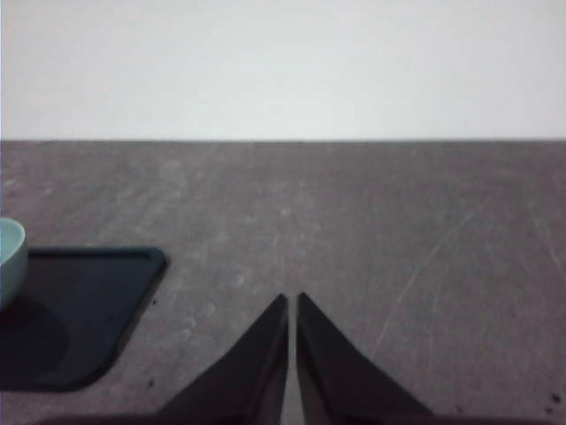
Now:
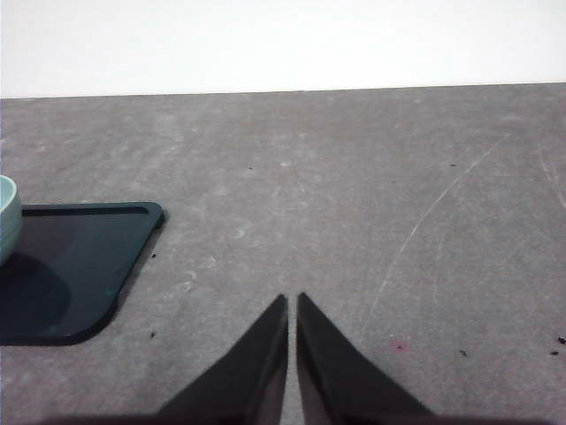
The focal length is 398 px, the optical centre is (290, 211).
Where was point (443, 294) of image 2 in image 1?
[439, 348]
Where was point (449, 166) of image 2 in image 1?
[444, 218]
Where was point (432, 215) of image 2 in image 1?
[428, 267]
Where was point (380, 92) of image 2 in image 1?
[377, 144]
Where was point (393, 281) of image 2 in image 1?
[390, 333]
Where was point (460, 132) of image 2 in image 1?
[454, 185]
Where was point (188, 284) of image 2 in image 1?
[188, 332]
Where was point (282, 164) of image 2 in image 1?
[282, 212]
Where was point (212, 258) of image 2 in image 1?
[212, 306]
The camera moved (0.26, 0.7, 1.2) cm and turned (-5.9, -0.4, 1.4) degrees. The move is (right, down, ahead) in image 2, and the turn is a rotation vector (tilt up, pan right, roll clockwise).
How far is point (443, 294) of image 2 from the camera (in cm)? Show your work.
In image 1: (439, 348)
Lens distortion: small
With the camera's turn undone = (439, 348) rotated by (5.9, 0.4, -1.4) degrees = (441, 300)
Shift in y = 300 - 294 = 6 px, too small to triangulate
Estimated depth: about 27.9 cm
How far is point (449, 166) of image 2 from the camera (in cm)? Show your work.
In image 1: (444, 218)
Lens distortion: small
With the camera's turn undone = (444, 218) rotated by (5.9, 0.4, -1.4) degrees = (447, 173)
Shift in y = 173 - 166 = 7 px, too small to triangulate
Estimated depth: about 43.5 cm
